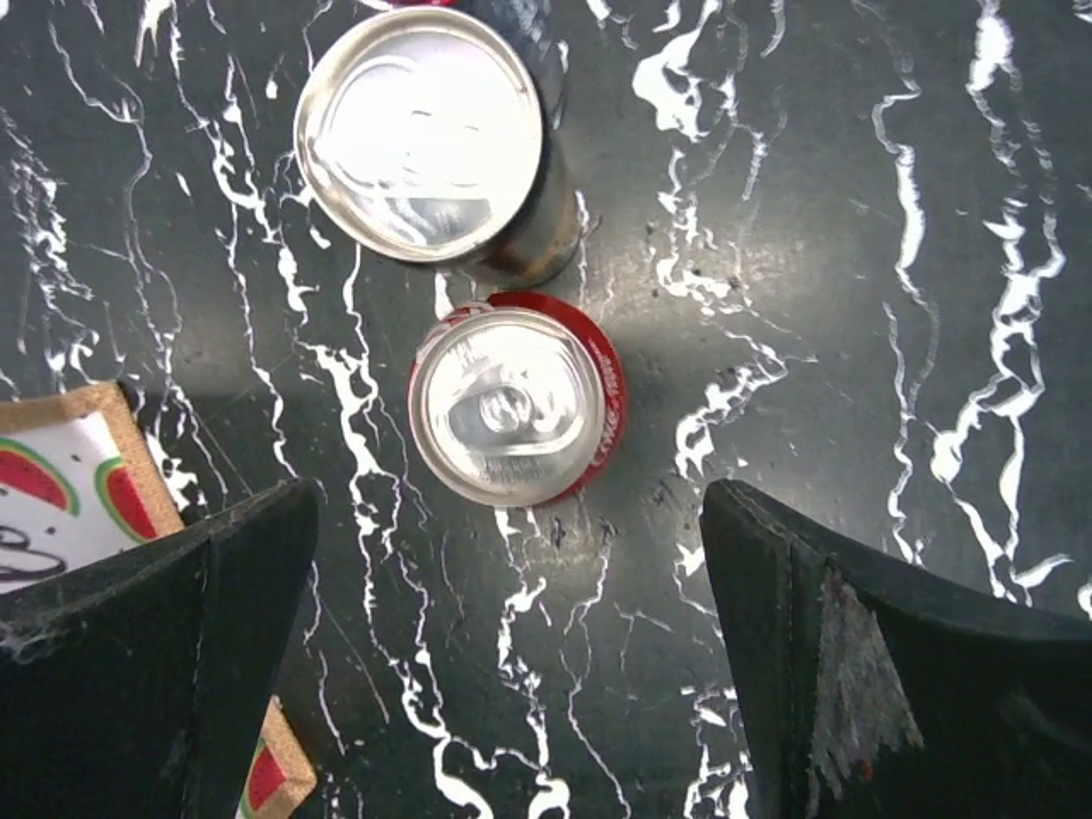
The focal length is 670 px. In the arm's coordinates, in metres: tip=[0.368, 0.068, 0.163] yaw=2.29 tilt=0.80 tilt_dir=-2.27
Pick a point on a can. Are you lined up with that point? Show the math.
Can: at (517, 383)
Going straight down, the gripper lands at: (534, 465)
Offset right in the picture ≈ -0.005 m
Offset up in the picture ≈ 0.023 m
Picture right, in the arm's axes = (cos(yaw), sin(yaw)) = (cos(2.29), sin(2.29)) = (-0.659, 0.752)
Picture up, in the arm's axes = (-sin(yaw), cos(yaw)) = (-0.752, -0.659)
Move = offset right × picture right + offset up × picture up = -0.005 × (-0.659, 0.752) + 0.023 × (-0.752, -0.659) = (-0.014, -0.019) m
Goal = tip + move = (0.368, 0.068) + (-0.014, -0.019) = (0.354, 0.049) m
Distance to move = √((-0.014)² + (-0.019)²) = 0.024 m
Lined up (within 0.02 m)? 0.024 ≥ 0.02, so no
